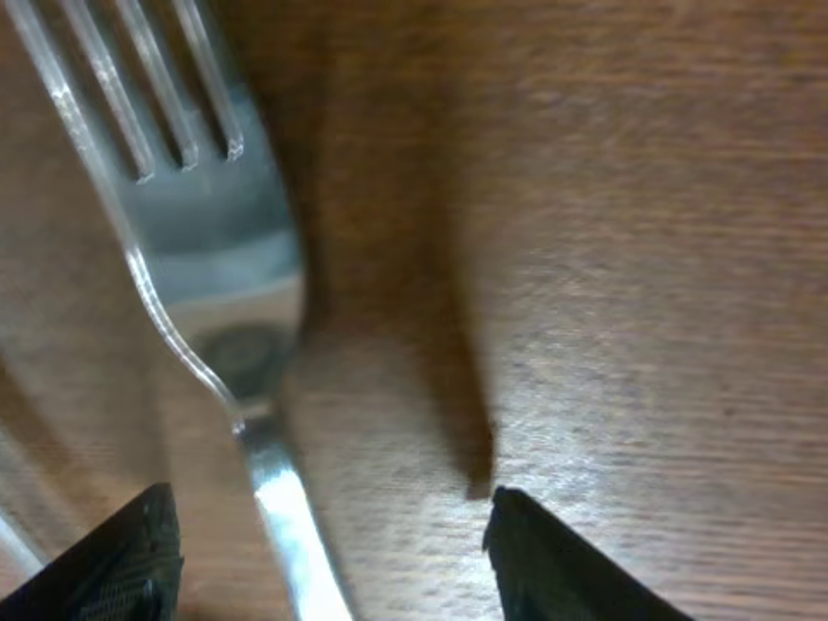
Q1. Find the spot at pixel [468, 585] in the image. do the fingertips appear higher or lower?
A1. Higher.

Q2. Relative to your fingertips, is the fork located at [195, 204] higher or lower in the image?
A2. Higher.

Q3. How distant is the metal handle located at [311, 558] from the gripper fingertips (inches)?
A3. Roughly 0.8 in.

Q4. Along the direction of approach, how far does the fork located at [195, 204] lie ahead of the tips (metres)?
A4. Roughly 0.014 m.

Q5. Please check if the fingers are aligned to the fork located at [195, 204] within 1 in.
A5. No.

